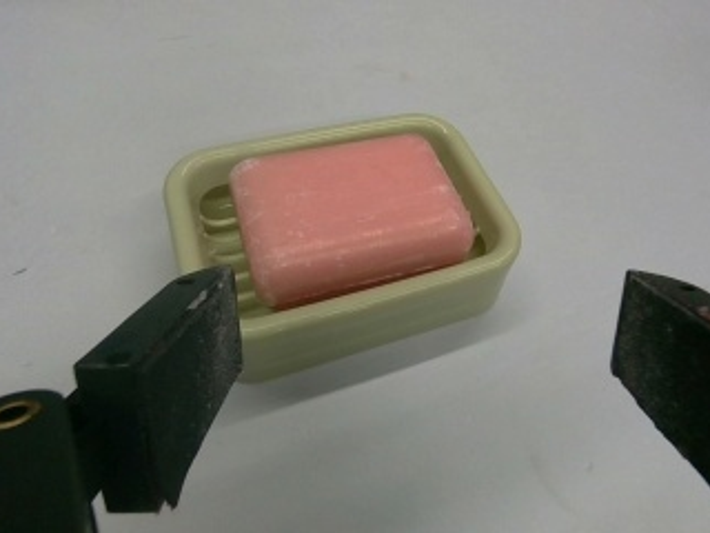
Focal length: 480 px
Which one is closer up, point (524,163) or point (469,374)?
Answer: point (469,374)
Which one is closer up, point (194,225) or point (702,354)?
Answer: point (702,354)
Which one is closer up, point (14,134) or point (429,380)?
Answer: point (429,380)
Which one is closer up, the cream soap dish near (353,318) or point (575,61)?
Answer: the cream soap dish near (353,318)
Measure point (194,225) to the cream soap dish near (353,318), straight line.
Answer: about 65 mm
